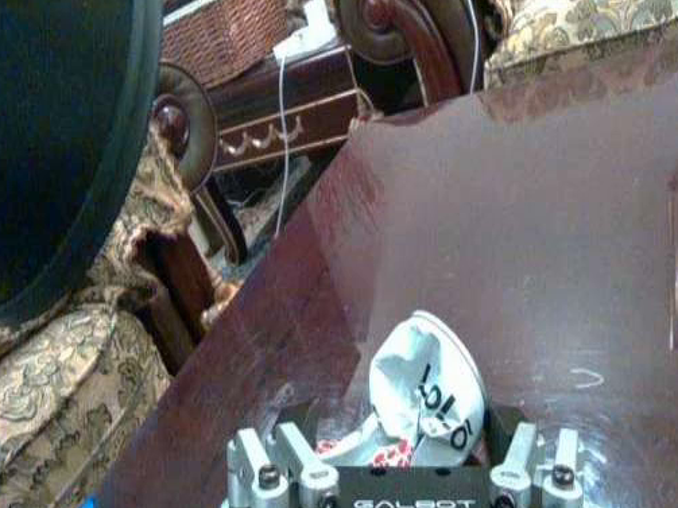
Q: Compute the norm of the vector from the point at <670, 124> to the crumpled silver-white wrapper located at <423, 395>.
1: 22.8 in 2: 11.9 in
A: 2
Q: What's the range from the camera to the point at <295, 227>?
1: 27.4 in 2: 18.8 in 3: 12.8 in
A: 2
Q: Which is nearer to us in this shot, the crumpled silver-white wrapper located at <423, 395> or the point at <147, 346>?
1: the point at <147, 346> 2: the crumpled silver-white wrapper located at <423, 395>
A: 2
Q: What's the camera depth reading for the point at <634, 73>?
1: 27.1 in 2: 43.3 in 3: 16.9 in
A: 3
Q: How far is the point at <566, 26> from where the picture was taken?
1: 138.5 in 2: 286.4 in 3: 32.4 in 4: 67.0 in
A: 3
Q: Find the distance between the point at <432, 84> and the camera.
1: 88.4 in 2: 59.4 in 3: 39.9 in 4: 26.8 in
A: 3
Q: How far does the point at <295, 227> sit from the point at <566, 26>?
1: 12.6 in 2: 26.5 in
A: 2
Q: Given the point at <307, 74> and the point at <670, 124>, return the one closer to the camera.
1: the point at <670, 124> 2: the point at <307, 74>
A: 1
